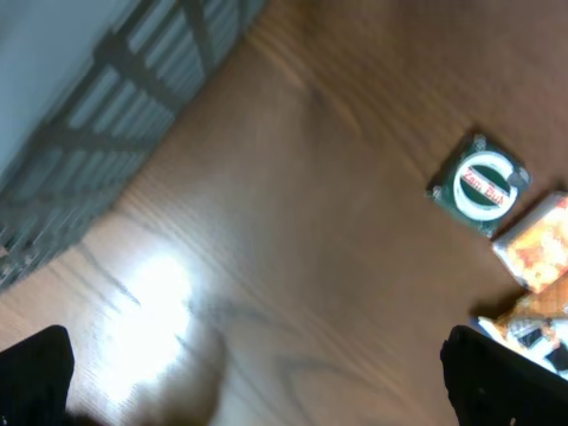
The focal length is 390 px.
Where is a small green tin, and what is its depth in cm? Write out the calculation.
Location: (481, 182)
Opposite edges: (455, 217), (504, 151)
Span in pixels = √((504 − 455)² + (217 − 151)²) = 82 px
Real span ≈ 6.8 cm
Depth = focal length × real span ÷ span in pixels = 390 × 6.8 ÷ 82 = 32.3 cm
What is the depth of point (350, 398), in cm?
37.1
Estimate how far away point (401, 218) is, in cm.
35.3
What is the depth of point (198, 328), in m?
0.365
